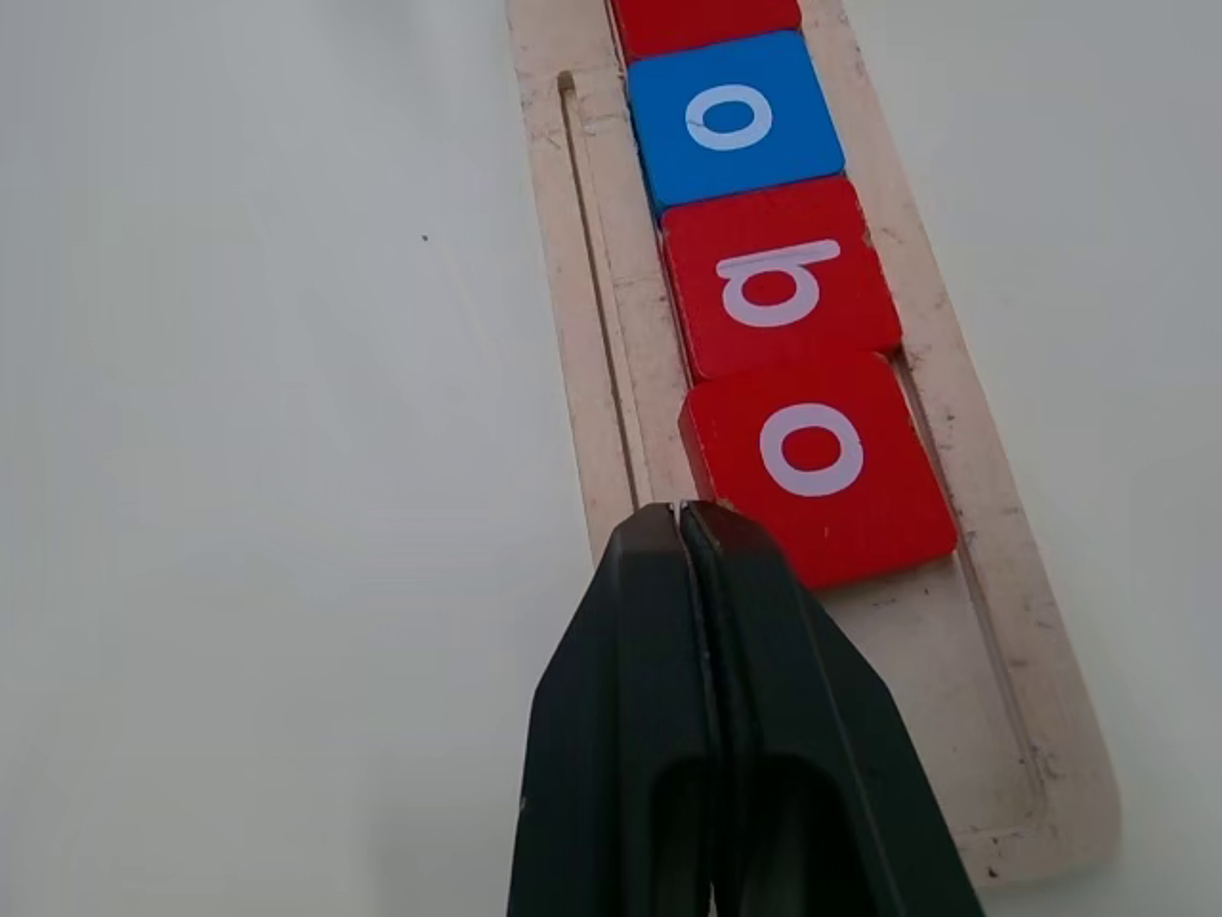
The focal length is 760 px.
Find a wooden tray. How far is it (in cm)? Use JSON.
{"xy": [965, 639], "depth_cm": 10.2}
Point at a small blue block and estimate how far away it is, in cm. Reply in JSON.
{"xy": [732, 115], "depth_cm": 12.5}
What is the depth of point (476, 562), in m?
0.12
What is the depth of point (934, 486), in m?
0.10
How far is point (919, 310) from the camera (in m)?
0.12
